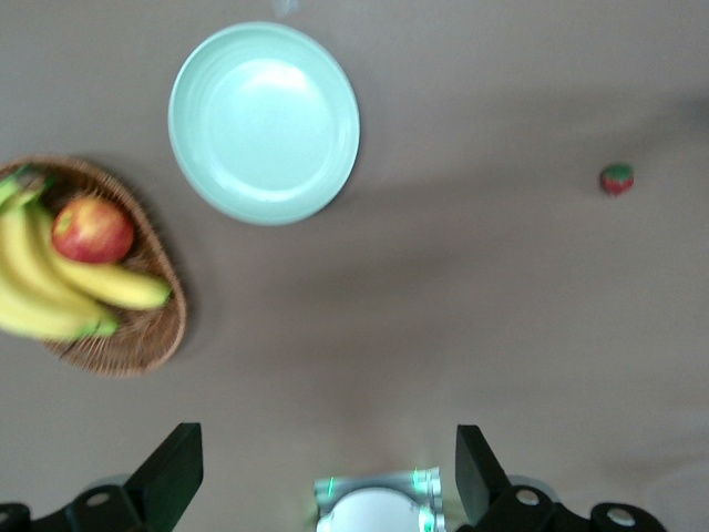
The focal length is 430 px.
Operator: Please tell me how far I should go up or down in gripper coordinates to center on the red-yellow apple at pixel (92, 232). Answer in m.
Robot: up by 0.078 m
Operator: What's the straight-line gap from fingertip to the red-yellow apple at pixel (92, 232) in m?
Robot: 0.391 m
